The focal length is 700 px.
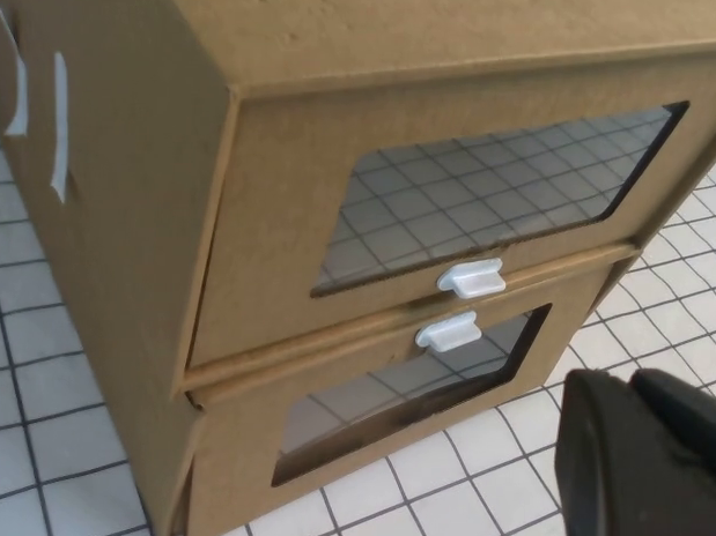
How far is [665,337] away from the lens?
0.582 meters

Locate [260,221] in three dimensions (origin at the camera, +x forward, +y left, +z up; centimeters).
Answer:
(23.0, 3.2, 1.5)

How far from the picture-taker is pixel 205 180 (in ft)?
0.691

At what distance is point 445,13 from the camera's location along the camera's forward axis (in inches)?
9.44

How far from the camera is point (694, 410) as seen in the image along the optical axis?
9.6 cm

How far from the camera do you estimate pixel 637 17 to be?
0.275 m

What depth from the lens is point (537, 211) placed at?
339 mm

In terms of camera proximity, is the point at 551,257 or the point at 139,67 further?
the point at 551,257

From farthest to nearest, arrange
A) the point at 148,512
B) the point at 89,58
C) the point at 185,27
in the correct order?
the point at 148,512
the point at 89,58
the point at 185,27

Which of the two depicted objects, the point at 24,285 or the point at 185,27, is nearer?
the point at 185,27

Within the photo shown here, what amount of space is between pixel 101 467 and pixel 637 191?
327mm

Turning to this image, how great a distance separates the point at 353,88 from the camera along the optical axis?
20.6 cm

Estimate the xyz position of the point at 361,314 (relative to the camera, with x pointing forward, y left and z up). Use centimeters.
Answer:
(31.2, -0.2, -2.1)

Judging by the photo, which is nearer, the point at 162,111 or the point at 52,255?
the point at 162,111

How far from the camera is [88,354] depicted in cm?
43.6

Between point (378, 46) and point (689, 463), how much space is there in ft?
0.534

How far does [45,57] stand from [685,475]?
0.344 meters

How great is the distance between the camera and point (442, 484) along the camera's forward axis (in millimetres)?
443

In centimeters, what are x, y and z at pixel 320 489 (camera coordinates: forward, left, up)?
(42.0, 2.2, -13.2)

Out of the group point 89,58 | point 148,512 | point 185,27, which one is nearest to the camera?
point 185,27

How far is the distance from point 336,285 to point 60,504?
0.698ft

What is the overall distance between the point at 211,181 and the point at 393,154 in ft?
0.235

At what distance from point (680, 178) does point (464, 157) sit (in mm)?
156
